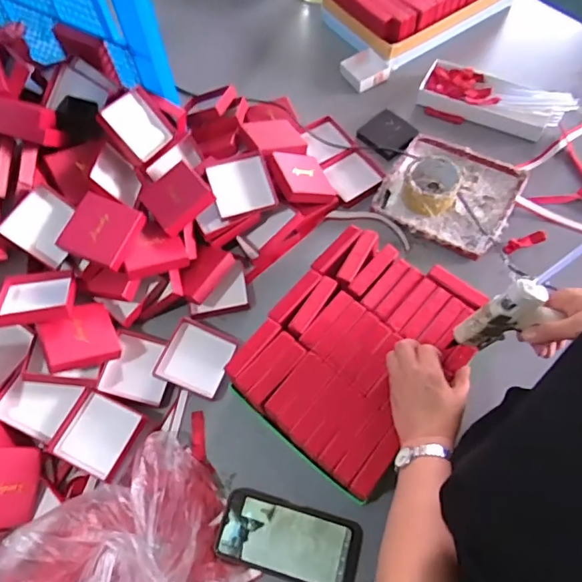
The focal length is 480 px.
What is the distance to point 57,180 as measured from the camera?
29.14 inches

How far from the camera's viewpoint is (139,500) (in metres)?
0.559

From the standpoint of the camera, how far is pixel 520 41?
3.735 ft

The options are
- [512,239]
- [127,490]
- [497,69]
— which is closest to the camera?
[127,490]

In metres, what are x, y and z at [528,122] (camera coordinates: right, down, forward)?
(0.433, -0.308, 0.883)

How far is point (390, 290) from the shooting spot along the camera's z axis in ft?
2.152

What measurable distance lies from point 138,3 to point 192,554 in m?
0.720

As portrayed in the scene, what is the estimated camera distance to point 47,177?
0.729 m

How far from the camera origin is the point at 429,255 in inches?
30.88

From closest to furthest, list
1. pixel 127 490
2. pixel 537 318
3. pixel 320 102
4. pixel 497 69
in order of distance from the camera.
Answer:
pixel 537 318 < pixel 127 490 < pixel 320 102 < pixel 497 69

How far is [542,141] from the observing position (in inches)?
34.58

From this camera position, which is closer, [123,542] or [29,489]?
[123,542]

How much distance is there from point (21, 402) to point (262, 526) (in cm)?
36.2

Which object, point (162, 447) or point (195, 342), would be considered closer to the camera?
point (162, 447)

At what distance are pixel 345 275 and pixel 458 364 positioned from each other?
186 millimetres

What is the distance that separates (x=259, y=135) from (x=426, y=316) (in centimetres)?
45.1

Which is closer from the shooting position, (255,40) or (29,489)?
(29,489)

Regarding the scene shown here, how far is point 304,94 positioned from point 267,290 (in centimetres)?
47.6

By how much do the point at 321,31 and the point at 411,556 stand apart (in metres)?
1.052

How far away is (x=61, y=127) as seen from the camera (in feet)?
2.405

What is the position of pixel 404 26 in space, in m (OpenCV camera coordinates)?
(0.217, -0.504, 0.922)

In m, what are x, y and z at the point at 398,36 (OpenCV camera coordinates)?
(0.209, -0.494, 0.939)

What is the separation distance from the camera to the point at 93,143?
30.02 inches
